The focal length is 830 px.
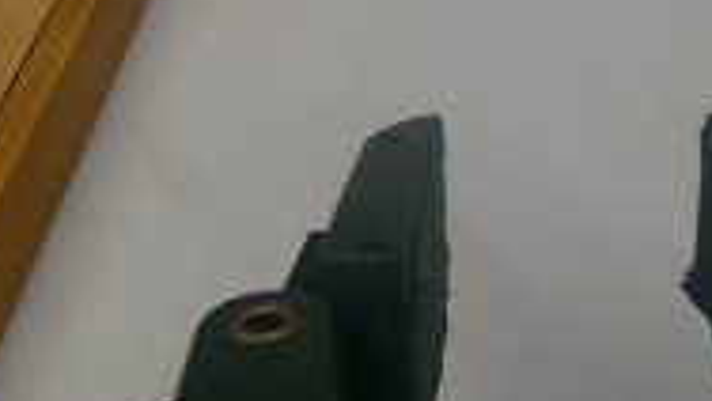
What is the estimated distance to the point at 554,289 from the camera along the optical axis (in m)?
0.176

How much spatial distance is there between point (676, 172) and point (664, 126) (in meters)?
0.014

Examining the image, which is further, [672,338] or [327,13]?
[327,13]

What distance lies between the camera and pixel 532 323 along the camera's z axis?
172mm

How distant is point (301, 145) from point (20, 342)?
2.78 inches

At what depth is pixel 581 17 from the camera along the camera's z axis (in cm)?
22.1

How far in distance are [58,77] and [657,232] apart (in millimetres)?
138

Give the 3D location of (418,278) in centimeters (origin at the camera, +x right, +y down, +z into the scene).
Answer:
(0.6, 0.7, 7.6)

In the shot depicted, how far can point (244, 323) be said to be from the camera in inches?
2.83

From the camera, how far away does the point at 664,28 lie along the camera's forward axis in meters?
0.216

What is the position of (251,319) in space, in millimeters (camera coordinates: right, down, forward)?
(-8, 10, 72)

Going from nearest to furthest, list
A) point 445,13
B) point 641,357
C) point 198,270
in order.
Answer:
point 641,357 → point 198,270 → point 445,13

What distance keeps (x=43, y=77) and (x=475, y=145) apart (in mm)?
98

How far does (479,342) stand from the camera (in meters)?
0.171

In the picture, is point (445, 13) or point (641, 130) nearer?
point (641, 130)

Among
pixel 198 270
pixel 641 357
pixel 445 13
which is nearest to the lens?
pixel 641 357

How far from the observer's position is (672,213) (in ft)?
0.600

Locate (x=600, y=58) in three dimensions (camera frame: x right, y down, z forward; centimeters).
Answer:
(6.6, -3.8, 21.2)

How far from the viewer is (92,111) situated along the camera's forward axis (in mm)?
210

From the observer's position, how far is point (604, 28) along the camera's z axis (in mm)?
218

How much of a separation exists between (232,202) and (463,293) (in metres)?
0.057

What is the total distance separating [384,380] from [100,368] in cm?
11.4

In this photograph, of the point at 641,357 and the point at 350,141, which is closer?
the point at 641,357
